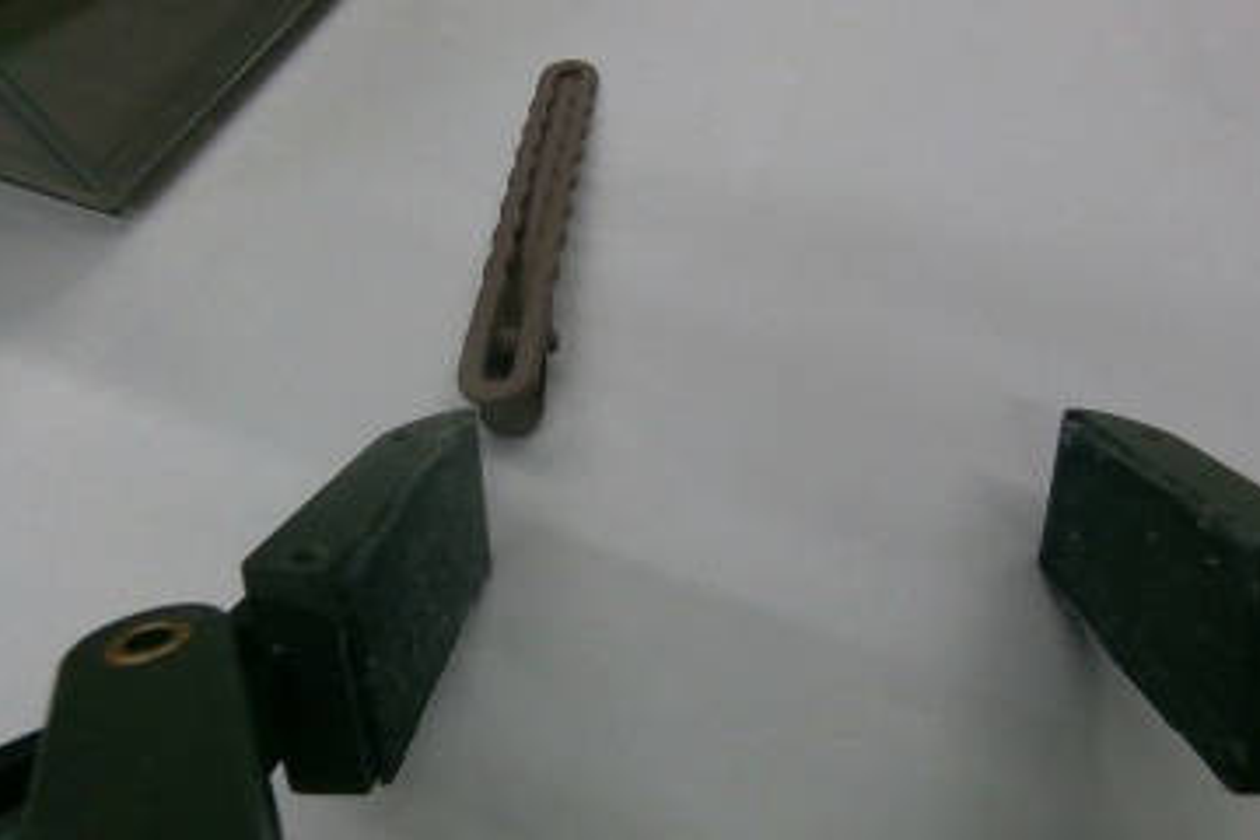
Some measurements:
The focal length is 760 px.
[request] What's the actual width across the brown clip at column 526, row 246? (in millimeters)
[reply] Roughly 11 mm.
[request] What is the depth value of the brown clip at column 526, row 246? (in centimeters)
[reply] Approximately 11.8 cm.
